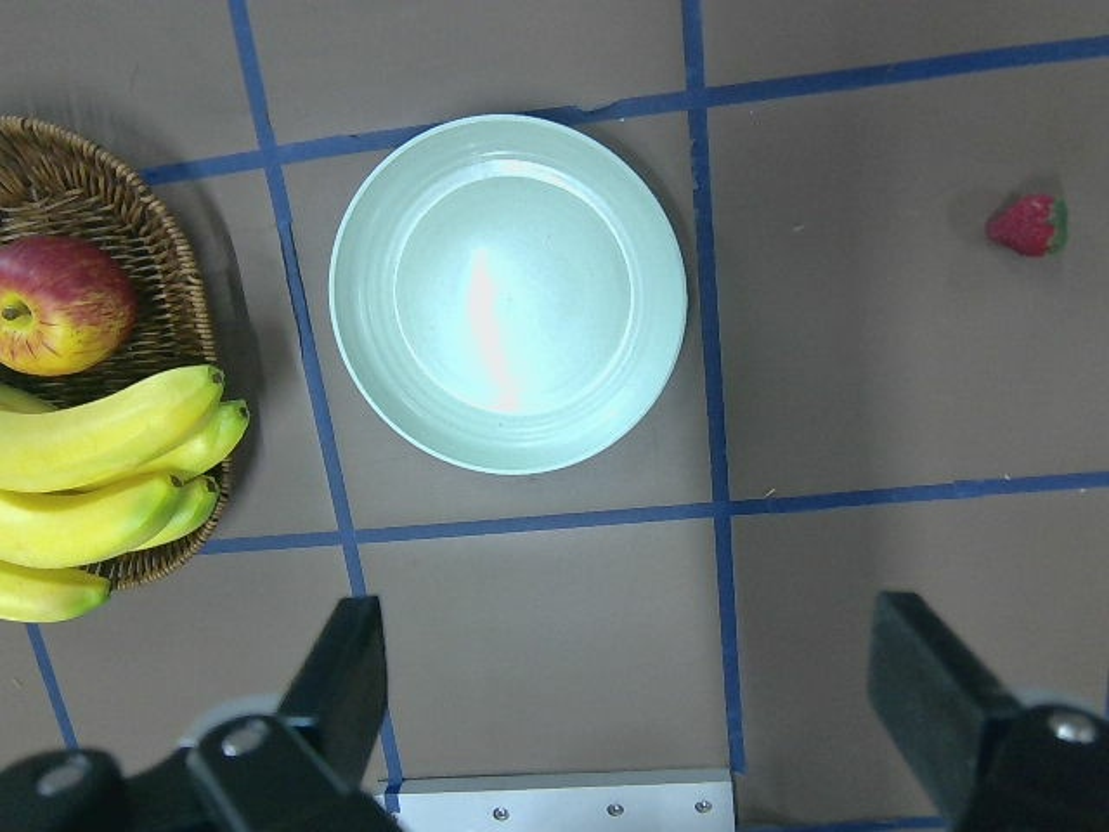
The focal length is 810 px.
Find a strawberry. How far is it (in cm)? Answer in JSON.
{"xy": [1030, 226], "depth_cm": 40.8}
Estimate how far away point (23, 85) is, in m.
0.454
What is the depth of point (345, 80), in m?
0.439
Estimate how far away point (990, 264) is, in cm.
44.0
